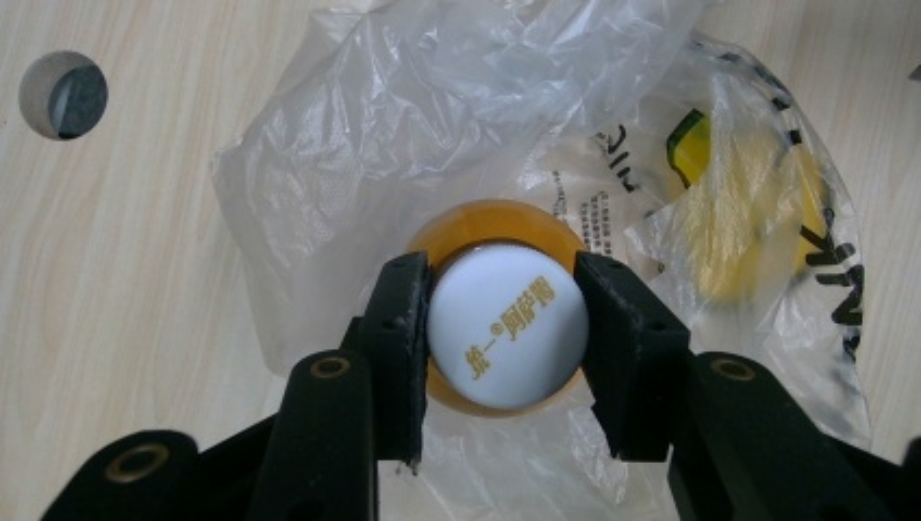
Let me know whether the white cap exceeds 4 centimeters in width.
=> nope
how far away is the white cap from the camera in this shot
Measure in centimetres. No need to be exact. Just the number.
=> 7
